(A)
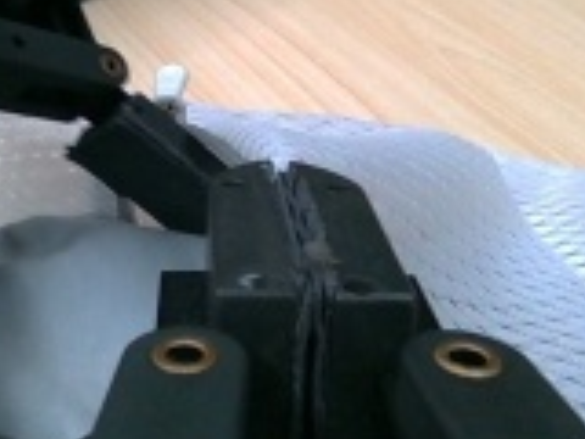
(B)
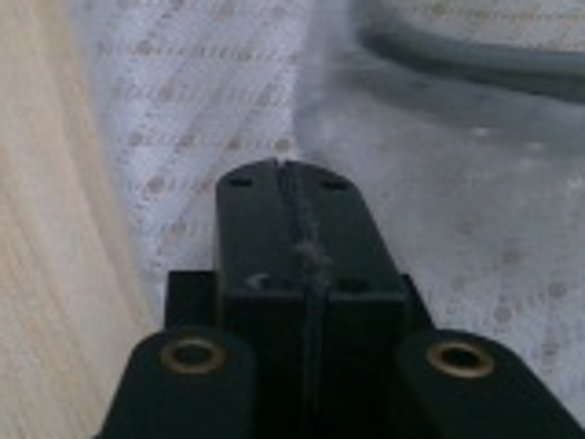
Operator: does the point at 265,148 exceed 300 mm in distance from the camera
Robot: nope
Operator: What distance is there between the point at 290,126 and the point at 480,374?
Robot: approximately 58 mm
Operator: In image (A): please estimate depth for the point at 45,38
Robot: approximately 155 mm
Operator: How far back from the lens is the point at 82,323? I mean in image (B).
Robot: approximately 109 mm
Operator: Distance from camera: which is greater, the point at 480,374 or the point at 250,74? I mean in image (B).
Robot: the point at 250,74
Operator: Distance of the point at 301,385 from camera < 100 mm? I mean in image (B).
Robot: yep
